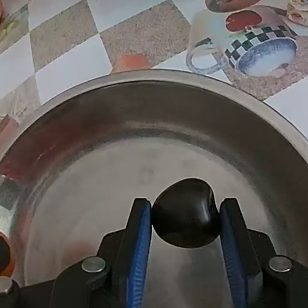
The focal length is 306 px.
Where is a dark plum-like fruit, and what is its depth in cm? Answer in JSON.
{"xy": [186, 220], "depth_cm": 11.1}
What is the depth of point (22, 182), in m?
0.19
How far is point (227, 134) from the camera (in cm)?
16.6
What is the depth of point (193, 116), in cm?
17.4
